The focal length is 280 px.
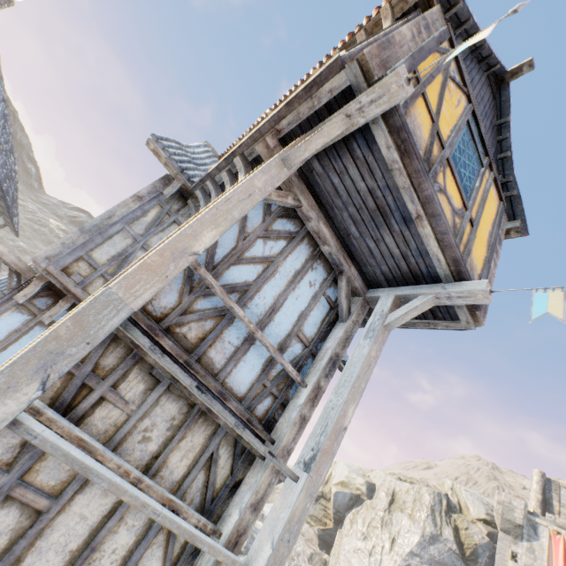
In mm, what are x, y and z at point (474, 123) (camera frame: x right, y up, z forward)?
(3383, 2820, 5000)

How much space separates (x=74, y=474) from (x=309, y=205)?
13.5ft

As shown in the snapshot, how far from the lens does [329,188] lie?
4.12 meters

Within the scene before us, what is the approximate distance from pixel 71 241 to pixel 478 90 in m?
8.37

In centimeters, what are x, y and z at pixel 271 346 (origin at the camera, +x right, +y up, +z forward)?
(-15, -84, 375)

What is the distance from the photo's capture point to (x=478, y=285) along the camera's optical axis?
3.72m

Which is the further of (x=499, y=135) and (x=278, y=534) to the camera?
(x=499, y=135)

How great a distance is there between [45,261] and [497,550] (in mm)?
35710

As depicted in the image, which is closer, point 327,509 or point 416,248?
point 416,248

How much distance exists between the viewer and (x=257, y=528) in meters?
33.2

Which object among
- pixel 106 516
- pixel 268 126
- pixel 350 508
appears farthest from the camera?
pixel 350 508

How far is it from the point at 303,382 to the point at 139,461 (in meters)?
2.15

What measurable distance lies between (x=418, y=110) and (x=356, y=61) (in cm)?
113

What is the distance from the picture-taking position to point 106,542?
2666 millimetres

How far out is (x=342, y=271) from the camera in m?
4.83

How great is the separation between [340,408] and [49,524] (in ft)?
9.68

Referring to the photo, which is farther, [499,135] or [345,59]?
[499,135]

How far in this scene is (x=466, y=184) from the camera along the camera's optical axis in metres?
4.42

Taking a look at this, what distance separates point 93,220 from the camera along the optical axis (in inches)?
207

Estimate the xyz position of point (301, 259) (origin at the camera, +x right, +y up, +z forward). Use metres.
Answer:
(0.30, 0.38, 4.62)

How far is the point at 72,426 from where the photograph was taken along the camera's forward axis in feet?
7.91

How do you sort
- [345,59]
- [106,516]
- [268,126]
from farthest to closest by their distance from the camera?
[268,126] → [345,59] → [106,516]

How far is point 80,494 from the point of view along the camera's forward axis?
8.46ft
